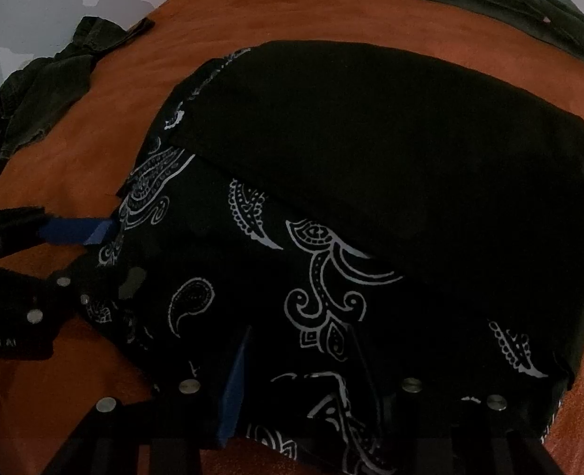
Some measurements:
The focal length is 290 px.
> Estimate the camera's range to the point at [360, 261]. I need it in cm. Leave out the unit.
10.9
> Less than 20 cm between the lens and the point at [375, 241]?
Yes
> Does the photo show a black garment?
Yes
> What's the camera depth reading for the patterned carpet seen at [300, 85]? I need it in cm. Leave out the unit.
Not found
